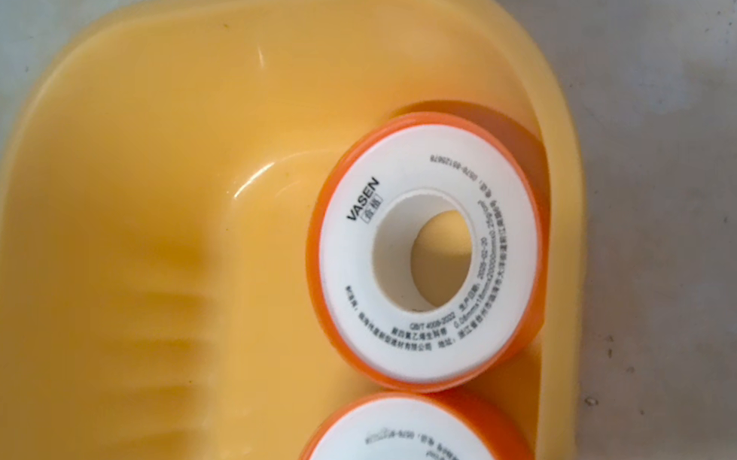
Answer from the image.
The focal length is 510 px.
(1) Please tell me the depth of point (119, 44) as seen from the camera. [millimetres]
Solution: Maybe 167 millimetres.
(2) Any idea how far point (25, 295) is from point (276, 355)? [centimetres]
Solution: Around 7.0 centimetres.
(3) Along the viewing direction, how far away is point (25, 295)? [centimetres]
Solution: Somewhere near 17.5 centimetres.
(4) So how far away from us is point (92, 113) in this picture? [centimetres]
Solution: Looks like 17.9 centimetres.
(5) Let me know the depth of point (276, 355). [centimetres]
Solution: Point (276, 355) sits about 19.2 centimetres away.
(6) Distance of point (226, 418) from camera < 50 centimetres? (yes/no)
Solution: Yes.
